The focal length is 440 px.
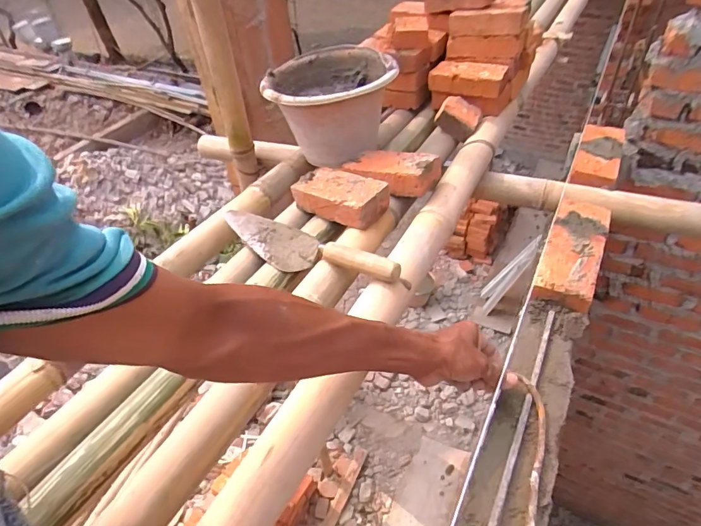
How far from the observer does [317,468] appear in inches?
92.54

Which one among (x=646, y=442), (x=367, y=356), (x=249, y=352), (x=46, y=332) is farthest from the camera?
(x=646, y=442)

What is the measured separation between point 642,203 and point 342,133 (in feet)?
1.787

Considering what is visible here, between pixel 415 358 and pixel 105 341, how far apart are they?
30.9cm

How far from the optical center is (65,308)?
0.195m

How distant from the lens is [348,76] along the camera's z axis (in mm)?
905

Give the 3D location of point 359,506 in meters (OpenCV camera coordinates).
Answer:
(0.047, 1.245, 2.233)

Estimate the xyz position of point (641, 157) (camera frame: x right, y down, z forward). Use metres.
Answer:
(0.678, -0.246, 1.016)

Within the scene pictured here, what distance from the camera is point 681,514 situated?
1.732 m

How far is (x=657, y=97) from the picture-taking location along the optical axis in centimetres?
93.6

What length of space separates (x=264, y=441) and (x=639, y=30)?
187.7 cm

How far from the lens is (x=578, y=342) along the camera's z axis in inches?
56.62

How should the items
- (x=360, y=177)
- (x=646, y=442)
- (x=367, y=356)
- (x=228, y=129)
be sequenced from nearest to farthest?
(x=367, y=356), (x=360, y=177), (x=228, y=129), (x=646, y=442)

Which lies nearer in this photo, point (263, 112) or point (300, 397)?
point (300, 397)

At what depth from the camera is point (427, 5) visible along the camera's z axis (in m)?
1.014

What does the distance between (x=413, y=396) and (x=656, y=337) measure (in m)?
1.617

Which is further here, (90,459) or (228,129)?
(228,129)

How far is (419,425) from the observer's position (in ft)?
8.347

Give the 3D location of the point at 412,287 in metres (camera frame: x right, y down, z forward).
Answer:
(0.087, 0.034, 0.613)

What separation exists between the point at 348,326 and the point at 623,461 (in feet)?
5.974

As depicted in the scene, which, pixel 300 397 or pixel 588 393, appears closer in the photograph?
pixel 300 397

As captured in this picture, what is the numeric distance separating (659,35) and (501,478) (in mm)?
943

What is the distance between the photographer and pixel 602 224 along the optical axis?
0.728m
